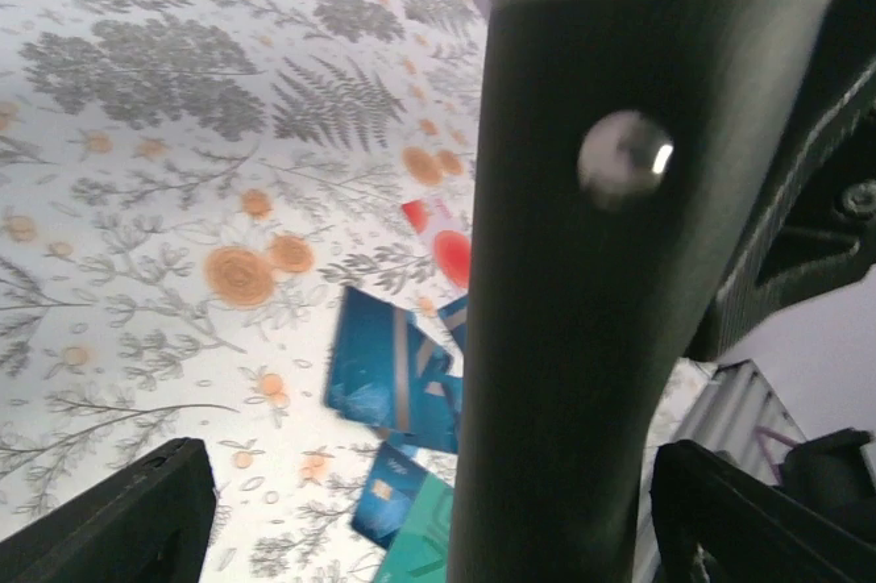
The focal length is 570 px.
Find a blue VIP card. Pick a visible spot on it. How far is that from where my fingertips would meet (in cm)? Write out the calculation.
Where the fingertips would meet: at (434, 471), depth ≈ 9.5 cm
Blue VIP card: at (395, 477), depth ≈ 32.3 cm
Forward = object depth − fingertip depth = 32.3 − 9.5 = 22.8 cm
Right of the fingertips ≈ -1.8 cm
Down from the fingertips ≈ 8.6 cm
Straight-line distance = √(forward² + right² + down²) = √(22.8² + (-1.8)² + 8.6²) = 24.4 cm
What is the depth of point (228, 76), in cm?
39.8
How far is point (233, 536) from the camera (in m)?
0.256
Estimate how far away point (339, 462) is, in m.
0.306
